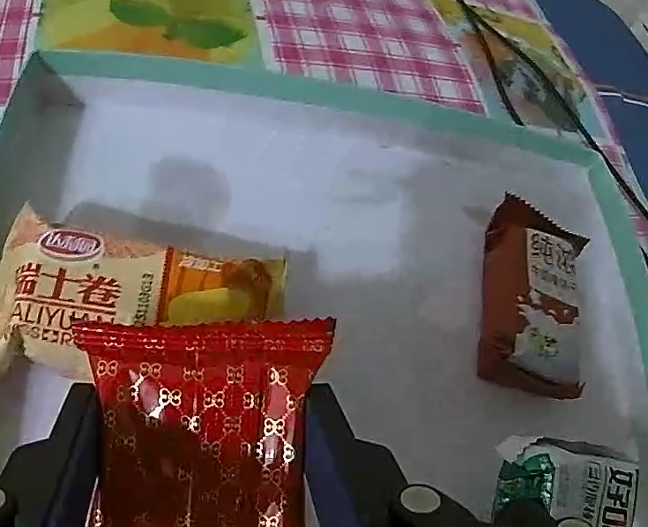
Report the depth value at the white box at 376,157.
I'd estimate 24.9 cm.

8 cm: is the Swiss-roll pack at 112,289 farther than that from the camera? Yes or no?
yes

For point 326,276 and point 57,279, which is farther from the camera?
Point 326,276 is further.

Point 425,56 closer than 40 cm to the lens? Yes or no?
yes

How far away does point 602,419 sit from the point where this was shot?
Depth: 22.6 cm.

The Swiss-roll pack at 112,289 from point 326,276, distance?
Roughly 9.2 cm in a straight line.

